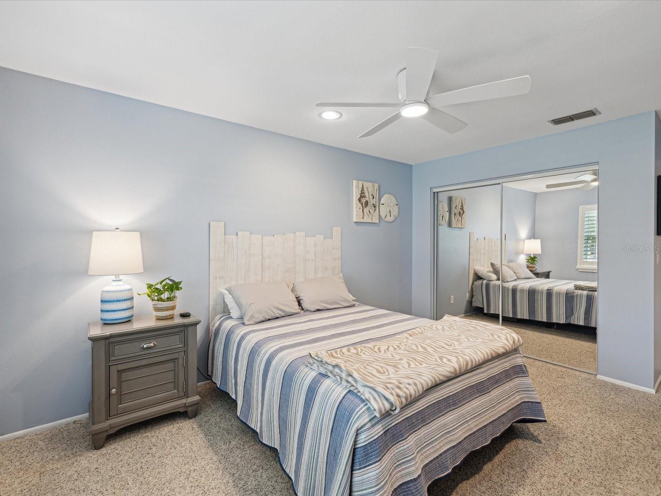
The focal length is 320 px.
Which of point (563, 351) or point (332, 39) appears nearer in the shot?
point (332, 39)

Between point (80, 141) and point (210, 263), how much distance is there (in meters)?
1.33

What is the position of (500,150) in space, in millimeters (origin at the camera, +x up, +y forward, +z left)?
(1171, 3861, -2042)

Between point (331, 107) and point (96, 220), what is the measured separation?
2.00 meters

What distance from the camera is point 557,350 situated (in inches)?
139

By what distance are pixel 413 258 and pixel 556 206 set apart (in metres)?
1.91

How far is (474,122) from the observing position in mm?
3090

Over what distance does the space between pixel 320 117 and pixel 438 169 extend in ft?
7.38

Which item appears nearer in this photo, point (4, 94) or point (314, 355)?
point (314, 355)

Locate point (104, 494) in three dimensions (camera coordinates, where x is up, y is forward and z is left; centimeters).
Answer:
(-129, 168, 118)

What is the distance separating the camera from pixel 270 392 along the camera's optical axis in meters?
1.92

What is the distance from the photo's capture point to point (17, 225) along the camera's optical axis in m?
2.16

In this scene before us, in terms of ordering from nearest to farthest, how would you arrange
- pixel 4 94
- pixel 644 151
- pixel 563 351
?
1. pixel 4 94
2. pixel 644 151
3. pixel 563 351

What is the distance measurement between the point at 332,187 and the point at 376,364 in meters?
2.59

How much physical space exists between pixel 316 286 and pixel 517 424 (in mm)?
1997

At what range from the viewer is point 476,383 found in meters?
1.86

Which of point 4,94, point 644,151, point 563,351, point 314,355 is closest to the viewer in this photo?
point 314,355

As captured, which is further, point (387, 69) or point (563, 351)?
point (563, 351)

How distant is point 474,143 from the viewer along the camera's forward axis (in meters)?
3.78

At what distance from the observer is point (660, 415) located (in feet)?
8.02

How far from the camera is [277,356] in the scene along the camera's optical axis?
1.98 metres

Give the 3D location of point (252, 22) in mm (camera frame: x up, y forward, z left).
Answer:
(1193, 1697, 414)

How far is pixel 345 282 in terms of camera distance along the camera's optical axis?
4027 mm
